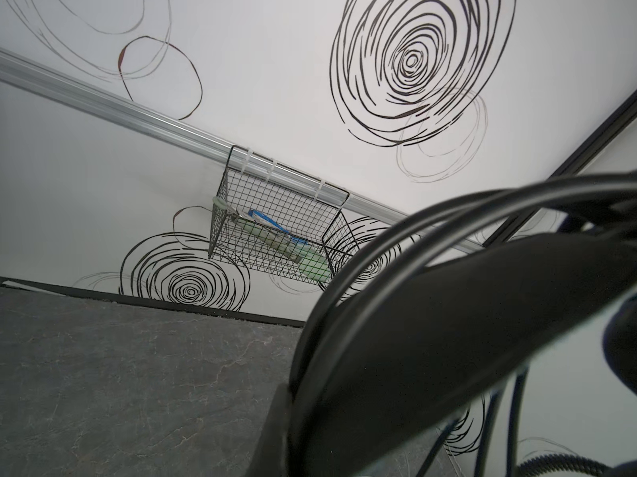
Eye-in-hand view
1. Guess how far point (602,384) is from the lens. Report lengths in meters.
0.600 m
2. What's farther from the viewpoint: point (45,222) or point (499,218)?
point (45,222)
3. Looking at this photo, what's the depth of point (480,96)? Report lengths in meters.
0.561 m
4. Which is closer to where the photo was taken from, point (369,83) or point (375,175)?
point (369,83)
